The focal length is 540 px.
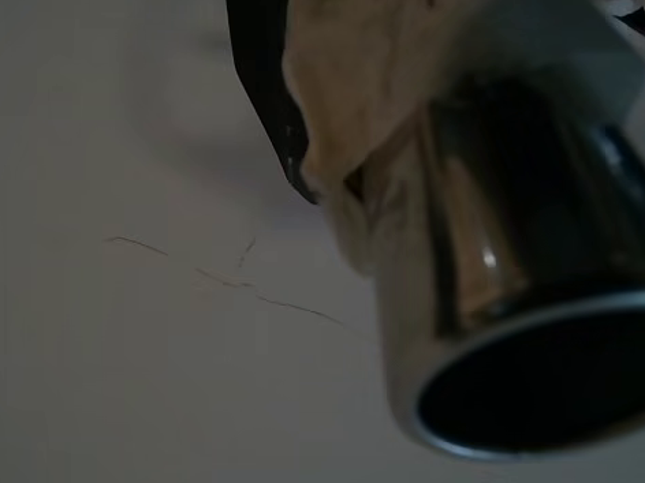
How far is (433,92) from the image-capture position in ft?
0.140

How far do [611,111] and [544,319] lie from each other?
0.068 feet

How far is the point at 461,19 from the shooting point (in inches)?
1.75

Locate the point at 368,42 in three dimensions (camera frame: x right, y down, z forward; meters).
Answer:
(0.004, -0.018, 0.049)

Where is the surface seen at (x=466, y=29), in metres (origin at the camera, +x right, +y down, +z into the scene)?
(0.011, -0.017, 0.044)

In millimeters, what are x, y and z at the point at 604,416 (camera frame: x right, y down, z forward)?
(27, 17, 53)

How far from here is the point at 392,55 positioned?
0.046 meters

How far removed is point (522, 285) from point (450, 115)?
1.4cm

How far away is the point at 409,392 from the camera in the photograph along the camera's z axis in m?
0.041

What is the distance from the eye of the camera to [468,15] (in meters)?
0.044

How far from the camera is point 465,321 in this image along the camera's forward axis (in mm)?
36

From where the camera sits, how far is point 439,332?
0.037 meters

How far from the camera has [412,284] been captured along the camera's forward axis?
1.57 inches

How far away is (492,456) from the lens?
5.4 centimetres
